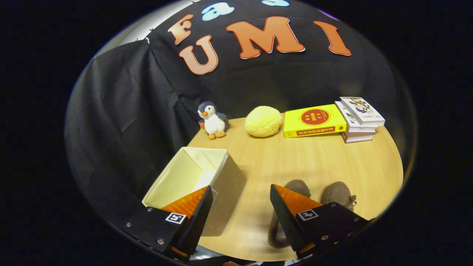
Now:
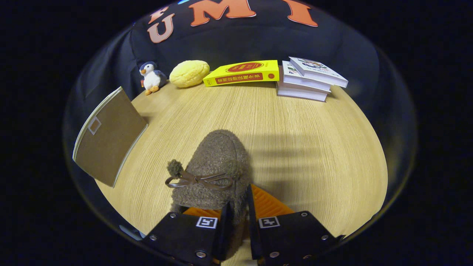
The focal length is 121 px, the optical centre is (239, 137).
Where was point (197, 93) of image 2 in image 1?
[281, 145]
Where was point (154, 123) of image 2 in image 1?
[254, 178]
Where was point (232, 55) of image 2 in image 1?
[289, 97]
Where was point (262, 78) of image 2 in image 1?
[334, 130]
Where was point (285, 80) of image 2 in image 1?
[350, 130]
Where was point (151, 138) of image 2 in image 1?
[260, 193]
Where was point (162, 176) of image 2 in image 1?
hidden
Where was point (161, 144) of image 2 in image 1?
hidden
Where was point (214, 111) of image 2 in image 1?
[311, 164]
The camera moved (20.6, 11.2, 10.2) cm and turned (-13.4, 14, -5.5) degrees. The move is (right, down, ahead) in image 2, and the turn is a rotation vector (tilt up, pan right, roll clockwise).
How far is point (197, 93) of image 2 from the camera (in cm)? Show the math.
Same point in image 1: (281, 145)
Lens distortion: too large to triangulate
Depth ≈ 38.4 cm
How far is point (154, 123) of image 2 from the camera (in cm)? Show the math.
Same point in image 1: (254, 178)
Lens distortion: too large to triangulate
Depth ≈ 31.0 cm
